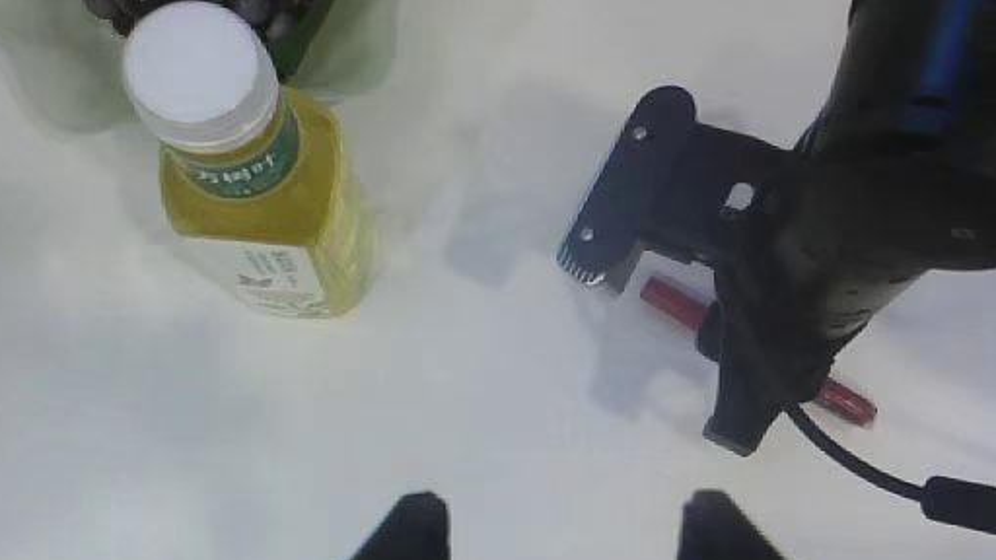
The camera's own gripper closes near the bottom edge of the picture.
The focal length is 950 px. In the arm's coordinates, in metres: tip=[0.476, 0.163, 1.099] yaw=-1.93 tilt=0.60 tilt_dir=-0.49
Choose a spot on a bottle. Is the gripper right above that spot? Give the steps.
Bottle: pixel (259, 187)
Where the gripper would land: (490, 530)
Error right in the image ≈ -0.084 m
Error up in the image ≈ 0.112 m
Image right, in the arm's axes = (cos(yaw), sin(yaw)) = (cos(-1.93), sin(-1.93)) = (-0.352, -0.936)
Image up, in the arm's axes = (-sin(yaw), cos(yaw)) = (0.936, -0.352)
Move = error right × image right + error up × image up = -0.084 × (-0.352, -0.936) + 0.112 × (0.936, -0.352) = (0.134, 0.039) m
Goal = tip + move = (0.476, 0.163) + (0.134, 0.039) = (0.610, 0.202) m
Distance to move = √(0.134² + 0.039²) = 0.140 m
Lined up (within 0.02 m)? 0.140 ≥ 0.02, so no
